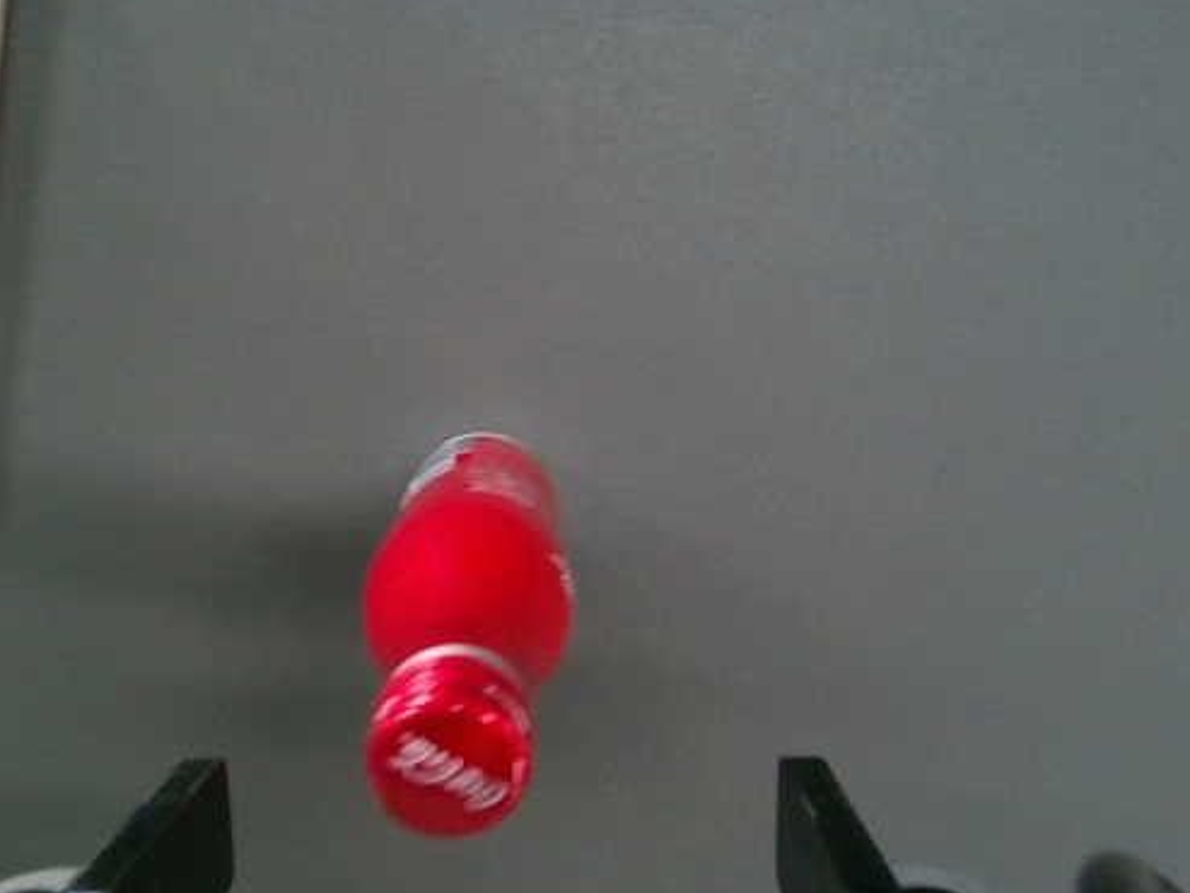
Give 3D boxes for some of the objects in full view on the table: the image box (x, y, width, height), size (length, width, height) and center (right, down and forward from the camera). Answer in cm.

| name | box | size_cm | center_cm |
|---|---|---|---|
| red bottle | [364, 434, 210, 401] | [4.4, 3.9, 18.3] | [-3.0, 2.6, 23.8] |

